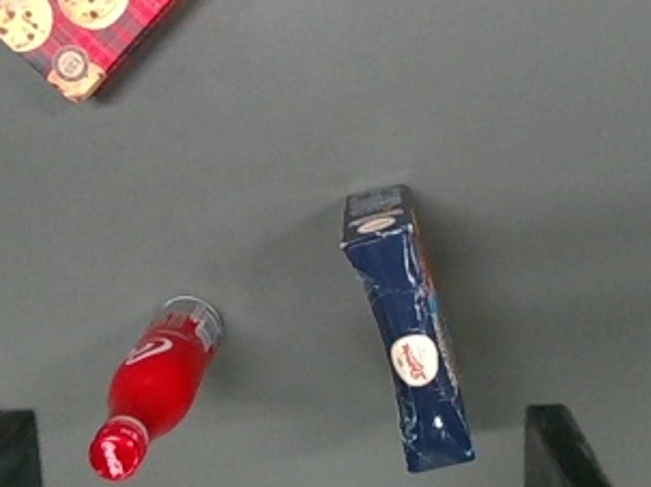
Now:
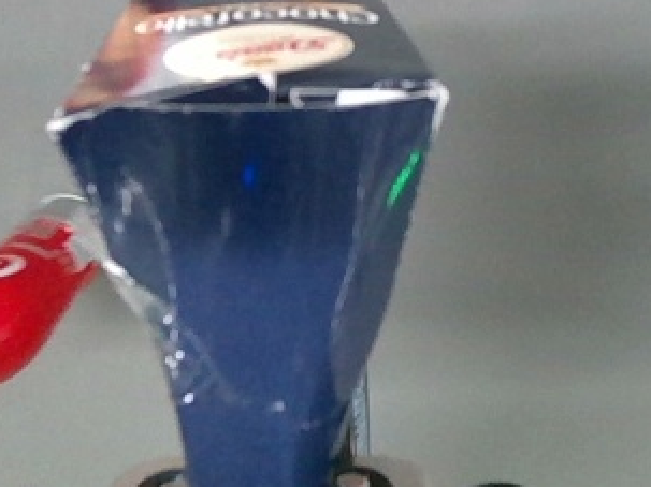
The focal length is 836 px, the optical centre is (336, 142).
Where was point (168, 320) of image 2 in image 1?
moved
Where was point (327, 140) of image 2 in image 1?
moved
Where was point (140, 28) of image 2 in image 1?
moved
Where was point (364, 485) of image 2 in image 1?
on the gripper
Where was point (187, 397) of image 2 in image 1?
moved
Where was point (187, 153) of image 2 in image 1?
moved
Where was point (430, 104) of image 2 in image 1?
moved
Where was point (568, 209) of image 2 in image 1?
out of view
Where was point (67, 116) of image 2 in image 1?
moved
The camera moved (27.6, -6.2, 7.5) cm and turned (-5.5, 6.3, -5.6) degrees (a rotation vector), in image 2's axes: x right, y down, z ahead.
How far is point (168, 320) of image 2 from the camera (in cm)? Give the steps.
In image 1: it moved, so can't triangulate
Depth ≈ 8.8 cm
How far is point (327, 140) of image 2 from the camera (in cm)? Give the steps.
In image 1: it moved, so can't triangulate
Depth ≈ 8.1 cm
